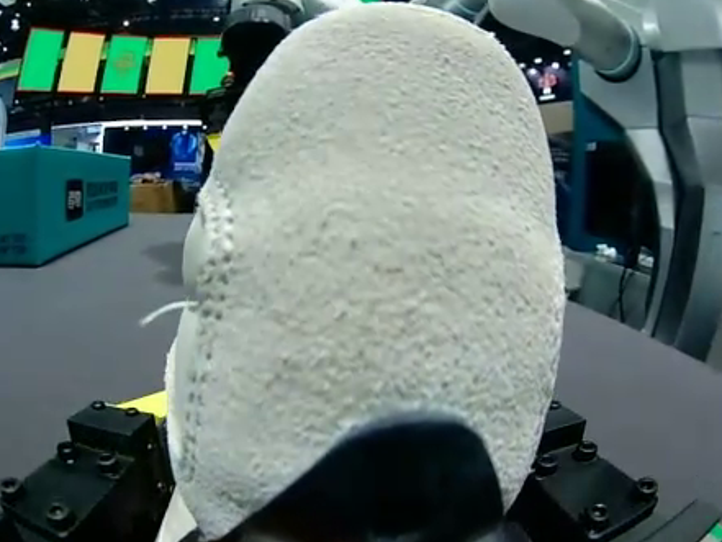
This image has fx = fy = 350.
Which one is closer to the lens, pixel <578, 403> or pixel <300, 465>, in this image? Pixel <300, 465>
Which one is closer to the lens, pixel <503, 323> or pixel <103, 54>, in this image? Pixel <503, 323>
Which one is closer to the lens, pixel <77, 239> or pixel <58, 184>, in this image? Pixel <58, 184>
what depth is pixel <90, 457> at Approximately 4.8 cm
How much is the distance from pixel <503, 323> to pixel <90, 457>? Approximately 8.4 cm
